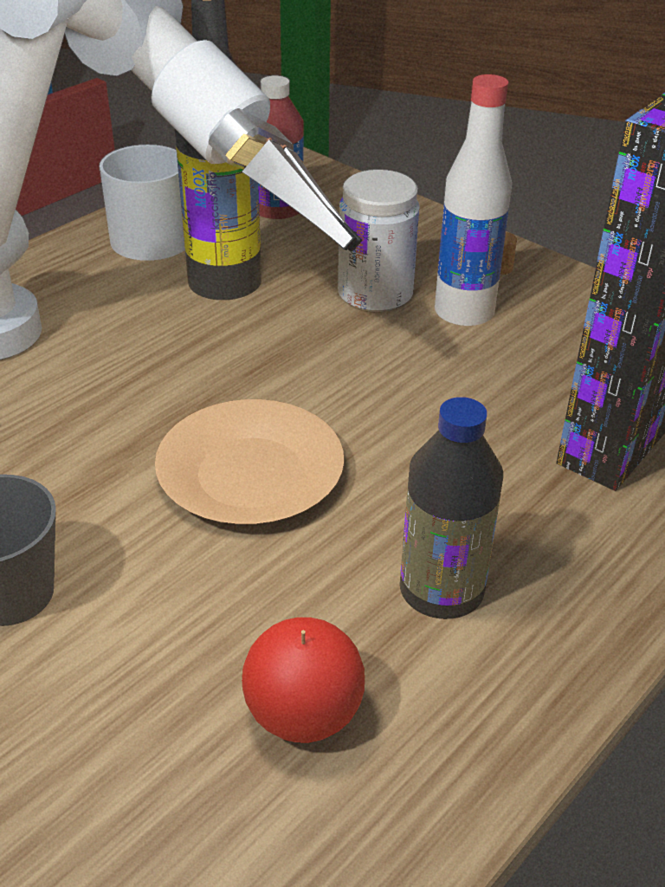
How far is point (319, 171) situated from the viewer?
1278 mm

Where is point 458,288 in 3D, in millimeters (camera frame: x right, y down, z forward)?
(120, -148, 1005)

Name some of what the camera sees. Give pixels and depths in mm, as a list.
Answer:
- jar (384, 242): 988 mm

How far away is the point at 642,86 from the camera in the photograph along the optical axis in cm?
358.3

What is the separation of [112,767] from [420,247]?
683mm

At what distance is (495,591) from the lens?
0.768 m

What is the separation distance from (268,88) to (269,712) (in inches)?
28.12

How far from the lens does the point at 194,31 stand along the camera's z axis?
0.914 m

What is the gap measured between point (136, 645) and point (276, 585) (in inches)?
4.33

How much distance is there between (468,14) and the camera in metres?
3.601

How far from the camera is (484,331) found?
1.023 m

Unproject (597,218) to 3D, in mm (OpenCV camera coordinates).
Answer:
(789, -670, 3140)

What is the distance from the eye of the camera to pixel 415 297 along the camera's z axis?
3.500ft

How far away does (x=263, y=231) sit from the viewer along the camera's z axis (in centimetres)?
116.5

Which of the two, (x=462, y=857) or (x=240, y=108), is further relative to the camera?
(x=240, y=108)

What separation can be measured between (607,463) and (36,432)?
1.560ft

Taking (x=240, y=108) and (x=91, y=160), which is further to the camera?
(x=91, y=160)

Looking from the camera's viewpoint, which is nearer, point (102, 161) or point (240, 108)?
point (240, 108)
